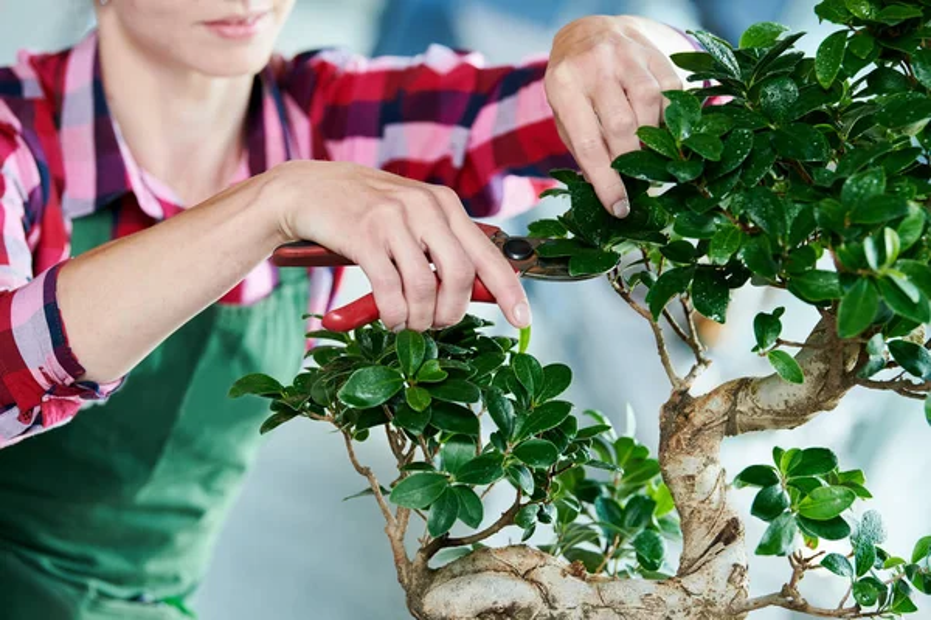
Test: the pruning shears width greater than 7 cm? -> No.
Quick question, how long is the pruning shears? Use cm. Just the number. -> 20.5
